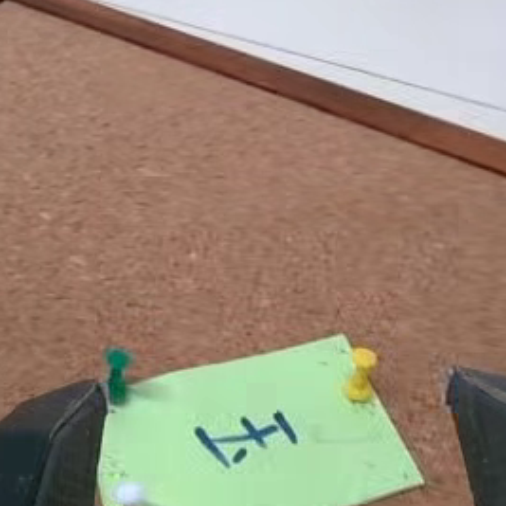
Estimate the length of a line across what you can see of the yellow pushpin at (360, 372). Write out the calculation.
Actual size ≈ 1.5 cm
Endpoints: (357, 402), (364, 348)
Apparent size = sqrt((364 - 357)^2 + (402 - 348)^2) = 54 px
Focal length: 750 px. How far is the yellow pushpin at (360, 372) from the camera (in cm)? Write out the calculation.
Depth = focal length * actual size / apparent size = 750 * 1.5 / 54 = 20.8 cm
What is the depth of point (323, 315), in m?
0.219
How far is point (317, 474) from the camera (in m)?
0.183
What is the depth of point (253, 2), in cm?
37.2
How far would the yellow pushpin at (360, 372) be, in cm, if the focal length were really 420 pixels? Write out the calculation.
Depth = focal length * actual size / apparent size = 420 * 1.5 / 54 = 11.7 cm
